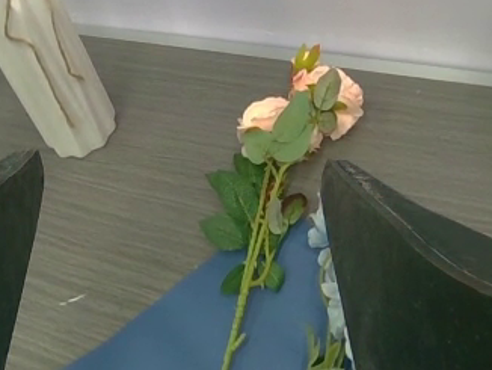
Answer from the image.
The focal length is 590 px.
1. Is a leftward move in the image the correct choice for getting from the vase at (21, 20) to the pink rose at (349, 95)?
No.
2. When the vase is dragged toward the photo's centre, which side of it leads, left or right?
Right.
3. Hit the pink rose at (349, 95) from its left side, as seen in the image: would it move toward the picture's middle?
No.
